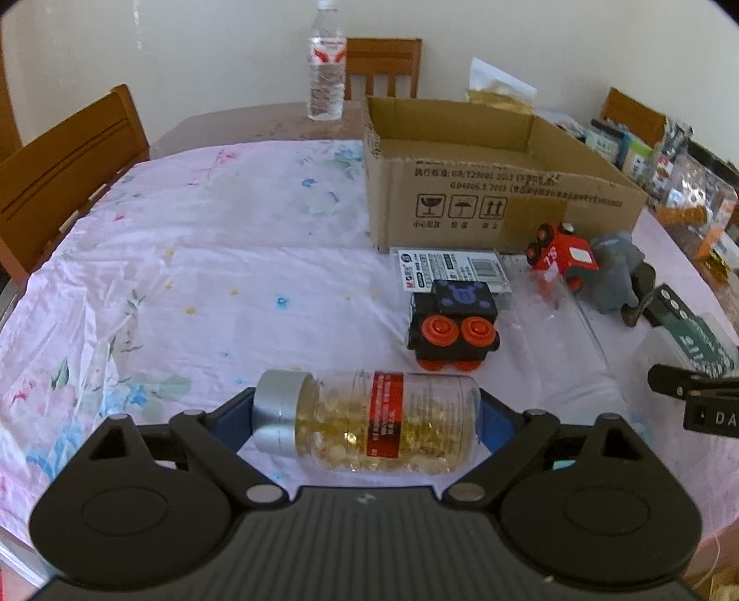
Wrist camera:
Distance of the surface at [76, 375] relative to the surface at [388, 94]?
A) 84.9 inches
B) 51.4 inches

B

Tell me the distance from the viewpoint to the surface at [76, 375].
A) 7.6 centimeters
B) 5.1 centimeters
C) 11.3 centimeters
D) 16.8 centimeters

D

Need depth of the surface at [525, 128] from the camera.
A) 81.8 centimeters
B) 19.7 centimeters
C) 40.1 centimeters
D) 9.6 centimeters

C

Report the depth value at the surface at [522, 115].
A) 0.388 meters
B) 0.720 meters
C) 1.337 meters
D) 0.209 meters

A

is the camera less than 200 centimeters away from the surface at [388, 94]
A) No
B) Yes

B

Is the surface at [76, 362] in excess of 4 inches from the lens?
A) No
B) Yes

B

